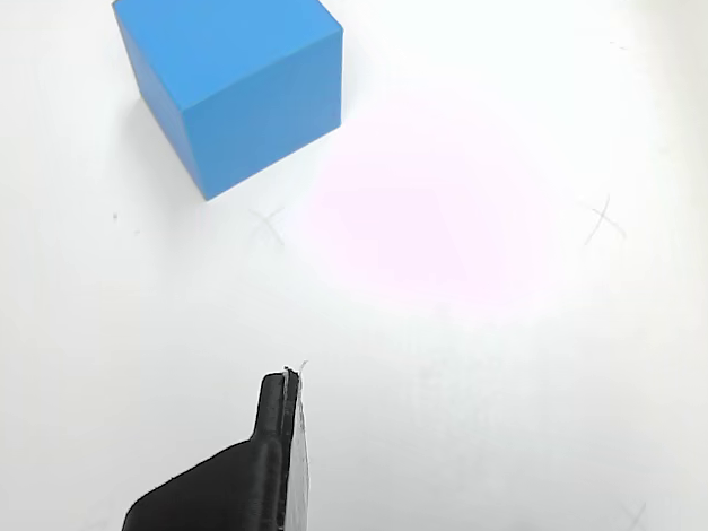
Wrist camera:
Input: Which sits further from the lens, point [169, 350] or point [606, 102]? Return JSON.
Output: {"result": "point [606, 102]"}
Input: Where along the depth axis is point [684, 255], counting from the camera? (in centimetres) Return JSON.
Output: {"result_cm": 23.5}
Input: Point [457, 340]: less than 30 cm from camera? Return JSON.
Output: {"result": true}
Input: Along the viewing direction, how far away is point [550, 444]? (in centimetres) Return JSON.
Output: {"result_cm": 21.0}
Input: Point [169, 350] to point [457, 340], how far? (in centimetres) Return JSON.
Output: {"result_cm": 8.3}
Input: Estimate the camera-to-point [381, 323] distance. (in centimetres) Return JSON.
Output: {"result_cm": 22.3}
